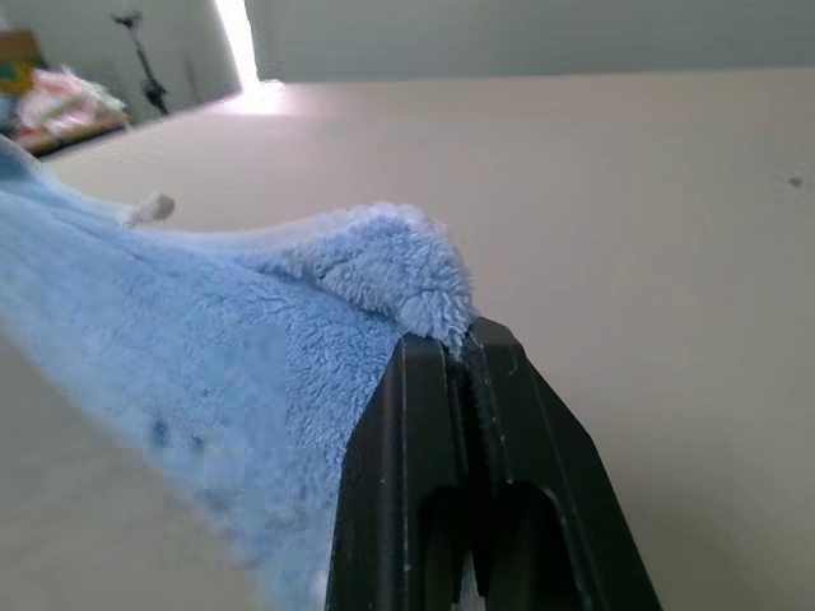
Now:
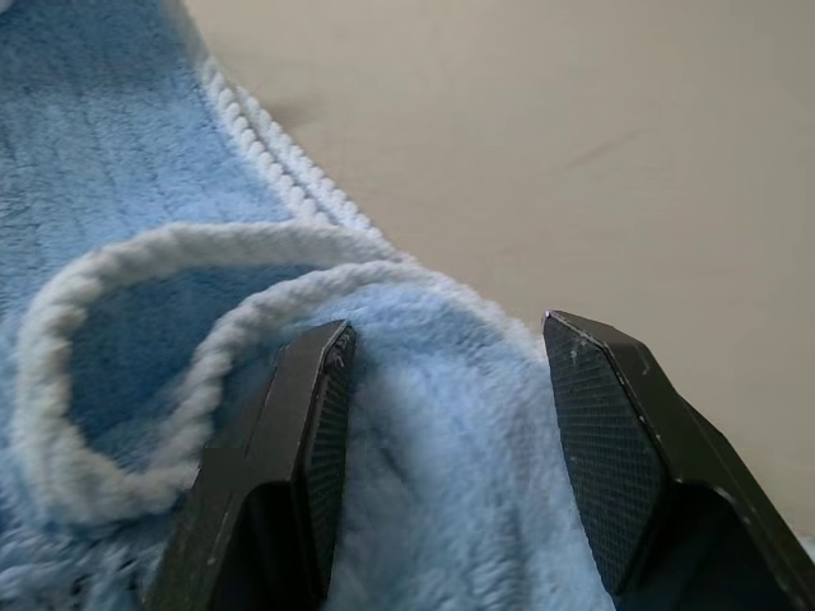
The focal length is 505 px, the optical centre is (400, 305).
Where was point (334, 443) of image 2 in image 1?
on the gripper
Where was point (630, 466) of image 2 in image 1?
on the gripper
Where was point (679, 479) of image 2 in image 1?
on the gripper
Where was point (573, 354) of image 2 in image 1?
on the gripper
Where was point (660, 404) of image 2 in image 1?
on the gripper
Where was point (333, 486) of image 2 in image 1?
on the gripper
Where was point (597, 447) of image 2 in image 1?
on the gripper
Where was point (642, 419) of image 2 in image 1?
on the gripper
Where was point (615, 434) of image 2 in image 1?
on the gripper
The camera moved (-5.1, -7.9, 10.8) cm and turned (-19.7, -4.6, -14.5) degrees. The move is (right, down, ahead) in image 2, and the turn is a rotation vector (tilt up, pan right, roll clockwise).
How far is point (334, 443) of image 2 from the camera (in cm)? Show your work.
Same point in image 1: it moves with the camera, so can't triangulate
Depth ≈ 7.5 cm
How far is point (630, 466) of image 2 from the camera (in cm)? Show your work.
Same point in image 1: it moves with the camera, so can't triangulate
Depth ≈ 6.6 cm
